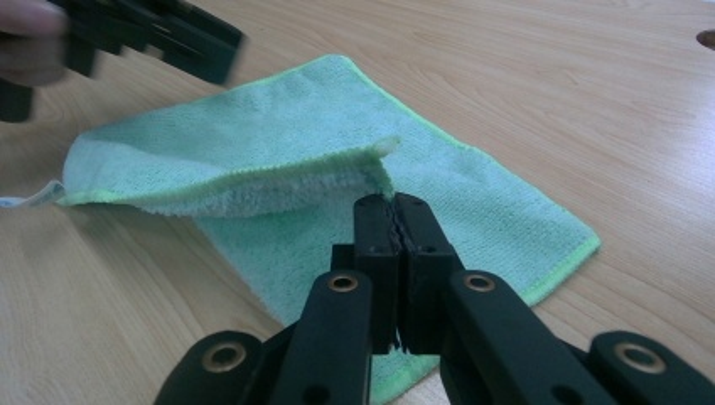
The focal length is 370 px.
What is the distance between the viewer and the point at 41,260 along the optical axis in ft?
0.652

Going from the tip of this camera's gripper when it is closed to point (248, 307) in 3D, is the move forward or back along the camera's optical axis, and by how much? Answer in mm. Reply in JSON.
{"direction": "forward", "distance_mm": 58}

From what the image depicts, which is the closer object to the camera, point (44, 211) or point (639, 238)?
point (639, 238)

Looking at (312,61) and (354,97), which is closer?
(354,97)

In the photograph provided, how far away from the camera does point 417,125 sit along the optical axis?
0.252 m

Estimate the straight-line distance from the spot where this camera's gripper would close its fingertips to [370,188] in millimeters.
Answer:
29

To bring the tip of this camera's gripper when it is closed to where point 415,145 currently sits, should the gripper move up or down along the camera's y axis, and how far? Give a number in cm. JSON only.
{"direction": "up", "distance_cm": 4.3}

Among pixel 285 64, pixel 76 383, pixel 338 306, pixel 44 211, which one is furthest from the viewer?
pixel 285 64

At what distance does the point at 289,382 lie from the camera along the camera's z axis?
0.049 m

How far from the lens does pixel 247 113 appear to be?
27.6 centimetres

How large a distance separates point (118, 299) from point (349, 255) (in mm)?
152

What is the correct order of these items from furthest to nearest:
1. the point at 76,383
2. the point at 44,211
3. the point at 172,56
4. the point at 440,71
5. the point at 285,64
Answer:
1. the point at 285,64
2. the point at 440,71
3. the point at 44,211
4. the point at 172,56
5. the point at 76,383

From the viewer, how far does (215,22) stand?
229 millimetres

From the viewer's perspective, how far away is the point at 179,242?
20.0 cm

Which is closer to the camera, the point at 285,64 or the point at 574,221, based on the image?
the point at 574,221

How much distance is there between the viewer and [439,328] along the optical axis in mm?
76

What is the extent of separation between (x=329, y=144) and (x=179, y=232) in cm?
10.6

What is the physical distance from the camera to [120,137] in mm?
262

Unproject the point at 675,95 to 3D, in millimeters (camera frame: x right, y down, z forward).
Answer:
(225, -75, 257)

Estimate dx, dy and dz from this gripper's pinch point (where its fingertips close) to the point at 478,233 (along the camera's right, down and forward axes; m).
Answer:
(0.053, 0.010, 0.074)

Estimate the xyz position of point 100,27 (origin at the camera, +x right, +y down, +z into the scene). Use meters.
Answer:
(-0.127, -0.086, 0.179)

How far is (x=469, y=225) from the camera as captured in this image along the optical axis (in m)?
0.190

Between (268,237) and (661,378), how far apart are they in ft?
0.545

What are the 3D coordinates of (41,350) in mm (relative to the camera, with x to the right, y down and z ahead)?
(-142, 67, 164)

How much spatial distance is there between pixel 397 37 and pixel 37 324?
1.112ft

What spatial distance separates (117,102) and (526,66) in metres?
0.345

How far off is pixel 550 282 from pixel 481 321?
0.417 ft
